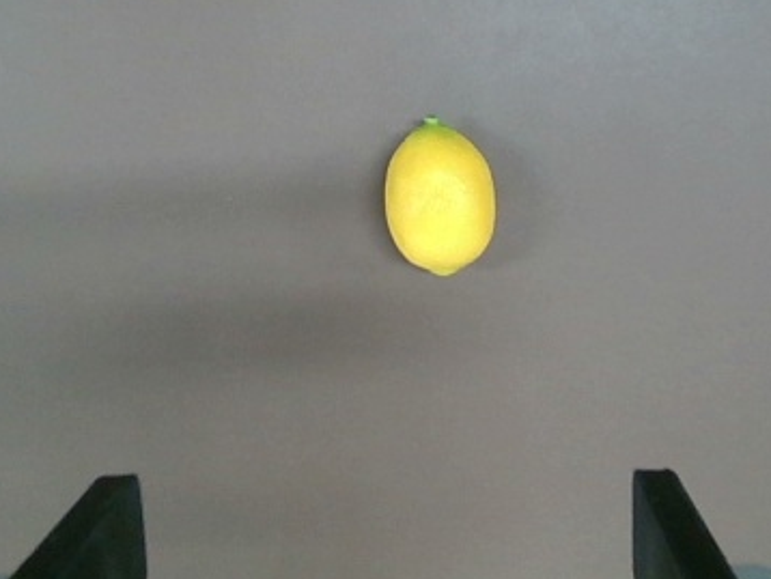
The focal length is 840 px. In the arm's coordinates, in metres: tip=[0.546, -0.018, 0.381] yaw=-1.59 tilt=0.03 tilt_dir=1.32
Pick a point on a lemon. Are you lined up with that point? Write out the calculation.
Lemon: pixel (442, 192)
Spot straight below the gripper: (437, 221)
Offset right in the picture ≈ 0.003 m
Offset up in the picture ≈ 0.017 m
Picture right, in the arm's axes = (cos(yaw), sin(yaw)) = (cos(-1.59), sin(-1.59)) = (-0.019, -1.000)
Picture up, in the arm's axes = (-sin(yaw), cos(yaw)) = (1.000, -0.019)
Move = offset right · picture right + offset up · picture up = 0.003 · (-0.019, -1.000) + 0.017 · (1.000, -0.019) = (0.017, -0.003) m
New position = tip + move = (0.546, -0.018) + (0.017, -0.003) = (0.563, -0.021) m
Distance to move = √(0.017² + (-0.003)²) = 0.017 m
Lined up (within 0.02 m)? 0.017 < 0.02, so yes
